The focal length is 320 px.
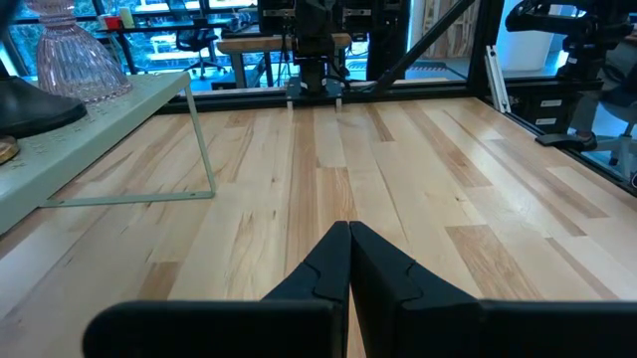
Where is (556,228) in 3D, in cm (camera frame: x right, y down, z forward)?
(24.9, 4.8, 33.7)

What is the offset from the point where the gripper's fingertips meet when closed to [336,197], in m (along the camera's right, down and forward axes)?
(0.010, 0.000, 0.299)

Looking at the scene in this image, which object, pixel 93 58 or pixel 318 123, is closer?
pixel 93 58

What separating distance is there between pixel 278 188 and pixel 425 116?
37.0 cm

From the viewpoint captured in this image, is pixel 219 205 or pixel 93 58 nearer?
pixel 93 58

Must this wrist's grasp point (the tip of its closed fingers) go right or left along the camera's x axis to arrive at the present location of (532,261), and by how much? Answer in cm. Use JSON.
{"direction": "right", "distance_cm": 18.8}

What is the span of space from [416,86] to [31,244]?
75.5 centimetres

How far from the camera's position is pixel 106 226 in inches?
14.81

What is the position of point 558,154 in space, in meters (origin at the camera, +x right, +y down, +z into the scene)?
(0.357, -0.042, 0.477)

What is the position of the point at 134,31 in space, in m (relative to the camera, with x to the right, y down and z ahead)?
(-2.516, -2.053, 4.320)

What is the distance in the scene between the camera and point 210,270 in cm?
30.8

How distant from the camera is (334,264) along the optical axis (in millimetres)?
73

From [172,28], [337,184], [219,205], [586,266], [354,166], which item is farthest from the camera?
[172,28]

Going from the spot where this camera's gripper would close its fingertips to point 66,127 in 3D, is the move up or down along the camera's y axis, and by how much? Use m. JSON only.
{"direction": "up", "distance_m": 0.056}

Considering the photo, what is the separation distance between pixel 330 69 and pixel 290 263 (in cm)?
55.5

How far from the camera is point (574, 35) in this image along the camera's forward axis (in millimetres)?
725

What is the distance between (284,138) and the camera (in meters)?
0.579

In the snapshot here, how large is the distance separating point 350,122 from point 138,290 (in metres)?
0.463

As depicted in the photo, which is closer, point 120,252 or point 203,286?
point 203,286

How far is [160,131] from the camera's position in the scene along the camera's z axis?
2.113 feet

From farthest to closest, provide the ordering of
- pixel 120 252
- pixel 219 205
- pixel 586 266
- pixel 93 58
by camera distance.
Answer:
pixel 219 205 > pixel 120 252 > pixel 586 266 > pixel 93 58

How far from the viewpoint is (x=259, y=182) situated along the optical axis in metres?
0.450

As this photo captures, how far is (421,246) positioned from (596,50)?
0.734 meters

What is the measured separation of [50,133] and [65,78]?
2.87 inches

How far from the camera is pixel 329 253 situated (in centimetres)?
8.0

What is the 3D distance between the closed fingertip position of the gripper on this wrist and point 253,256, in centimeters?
23.3

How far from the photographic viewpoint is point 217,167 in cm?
49.6
